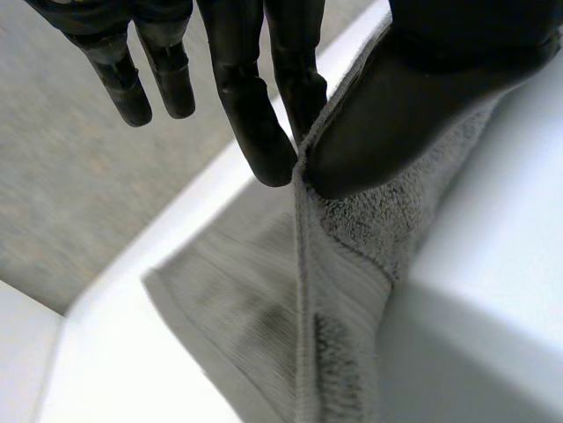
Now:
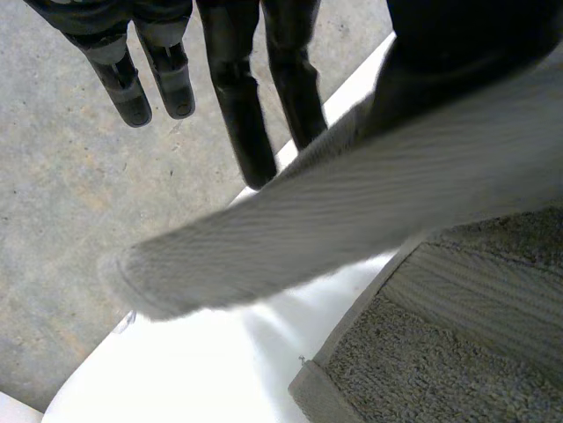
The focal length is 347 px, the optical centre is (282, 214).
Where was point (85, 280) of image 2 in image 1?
[91, 225]
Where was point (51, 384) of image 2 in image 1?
[67, 296]
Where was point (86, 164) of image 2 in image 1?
[89, 136]
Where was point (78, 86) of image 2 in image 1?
[81, 74]
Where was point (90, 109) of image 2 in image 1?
[91, 94]
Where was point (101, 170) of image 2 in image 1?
[100, 141]
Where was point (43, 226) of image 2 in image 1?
[58, 184]
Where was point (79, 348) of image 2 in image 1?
[88, 274]
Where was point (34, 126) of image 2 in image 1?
[47, 106]
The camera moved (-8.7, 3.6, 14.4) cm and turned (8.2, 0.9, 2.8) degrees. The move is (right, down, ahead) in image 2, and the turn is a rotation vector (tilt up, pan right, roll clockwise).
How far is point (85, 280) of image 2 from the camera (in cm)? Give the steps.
Match in image 1: (91, 225)
Lens distortion: small
Corrected for the turn = (91, 225) rotated by (-8.2, -0.9, -2.8) degrees = (83, 285)
Shift in y = 285 - 280 = 5 px, too small to triangulate
Estimated depth ≈ 48.6 cm
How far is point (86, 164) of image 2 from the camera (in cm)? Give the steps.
Match in image 1: (89, 136)
Lens distortion: small
Corrected for the turn = (89, 136) rotated by (-8.2, -0.9, -2.8) degrees = (83, 196)
Shift in y = 196 - 164 = 32 px
Pixels from centre = 196 - 214 = -18 px
Depth = (focal length * move down - pixels from centre * move ahead) / shift = (347 * 3.6 - (-18) * 14.4) / 32 = (1249.2 - (-259.2)) / 32 = 1508.4 / 32 = 47.1 cm
